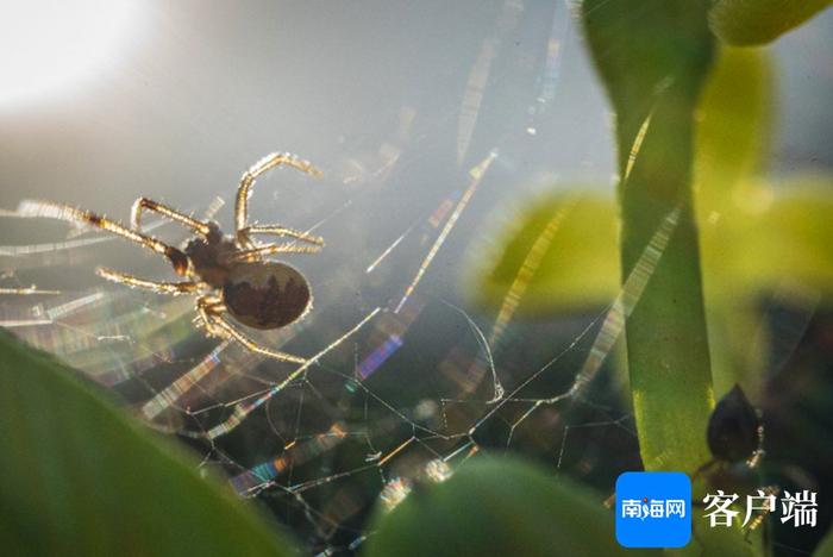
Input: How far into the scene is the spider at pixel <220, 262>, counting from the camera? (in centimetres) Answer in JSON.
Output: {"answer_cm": 5.1}
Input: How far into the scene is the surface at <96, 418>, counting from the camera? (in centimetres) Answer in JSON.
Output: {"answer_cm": 1.7}
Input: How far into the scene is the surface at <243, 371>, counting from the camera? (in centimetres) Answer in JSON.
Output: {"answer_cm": 5.2}
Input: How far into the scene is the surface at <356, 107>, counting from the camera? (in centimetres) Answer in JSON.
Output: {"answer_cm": 6.7}
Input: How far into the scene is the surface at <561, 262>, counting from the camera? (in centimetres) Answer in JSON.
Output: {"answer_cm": 2.4}
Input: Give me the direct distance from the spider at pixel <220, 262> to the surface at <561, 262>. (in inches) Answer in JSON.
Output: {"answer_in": 1.2}
